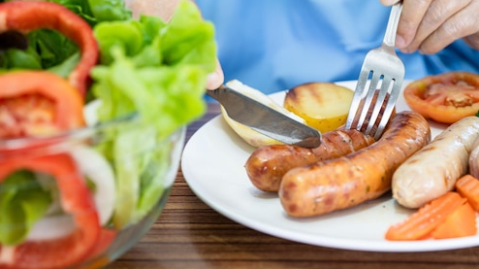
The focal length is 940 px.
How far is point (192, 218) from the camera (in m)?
0.594
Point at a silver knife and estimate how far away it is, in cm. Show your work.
Position in the image: (265, 118)
Endpoints: (207, 90), (320, 144)
Apparent size = √((320 − 207)² + (144 − 90)²) = 125 px
Real size ≈ 8.5 cm
Depth = focal length × real size / apparent size = 940 × 8.5 / 125 = 63.9 cm
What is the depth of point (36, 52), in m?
0.523
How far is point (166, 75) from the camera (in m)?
0.466
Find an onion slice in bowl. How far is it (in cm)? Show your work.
Position in the image: (98, 179)
Endpoints: (85, 147), (111, 217)
Apparent size = √((111 − 85)² + (217 − 147)²) = 75 px
Real size ≈ 3.7 cm
Depth = focal length × real size / apparent size = 940 × 3.7 / 75 = 46.4 cm
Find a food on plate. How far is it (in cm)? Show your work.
Position in the image: (354, 171)
Endpoints: (284, 208), (430, 128)
Apparent size = √((430 − 284)² + (208 − 128)²) = 166 px
Real size ≈ 10.1 cm
Depth = focal length × real size / apparent size = 940 × 10.1 / 166 = 57.2 cm
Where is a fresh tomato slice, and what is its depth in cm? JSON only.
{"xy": [449, 95], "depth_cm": 76.9}
